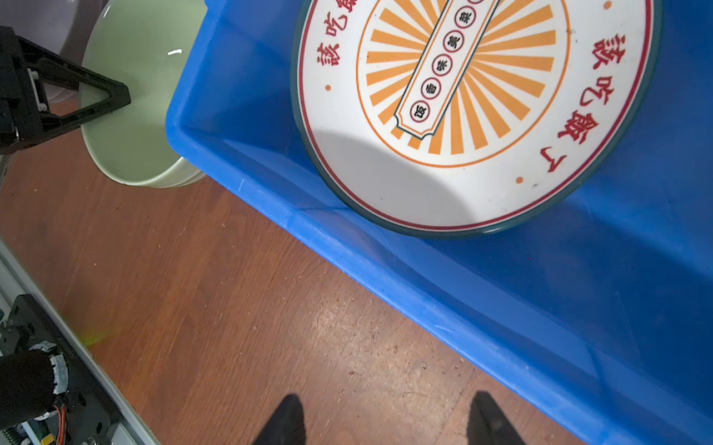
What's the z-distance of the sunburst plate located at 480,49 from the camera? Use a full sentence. From the lens, the sunburst plate located at 480,49 is about 203 mm away.
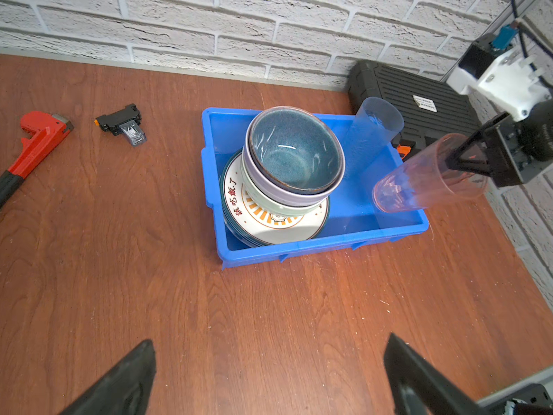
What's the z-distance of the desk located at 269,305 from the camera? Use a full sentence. From the lens, the desk located at 269,305 is about 375 mm away.
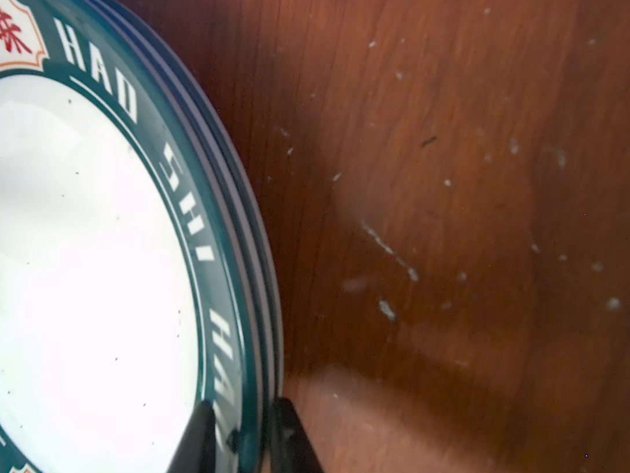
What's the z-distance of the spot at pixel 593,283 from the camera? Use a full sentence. From the lens, the spot at pixel 593,283 is about 98 mm away.
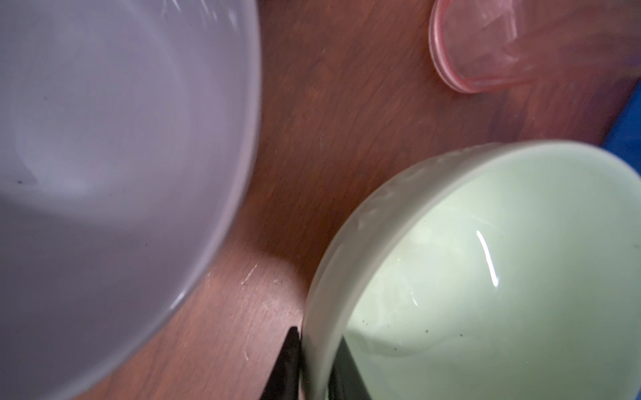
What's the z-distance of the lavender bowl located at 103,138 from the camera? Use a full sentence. From the lens, the lavender bowl located at 103,138 is about 98 mm away.
